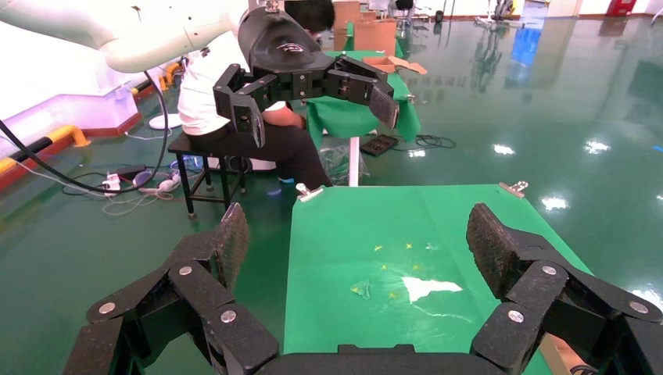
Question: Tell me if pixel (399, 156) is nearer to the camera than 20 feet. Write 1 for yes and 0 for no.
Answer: 1

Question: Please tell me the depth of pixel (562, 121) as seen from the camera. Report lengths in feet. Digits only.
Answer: 9.5

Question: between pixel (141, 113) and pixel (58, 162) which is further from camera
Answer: pixel (141, 113)

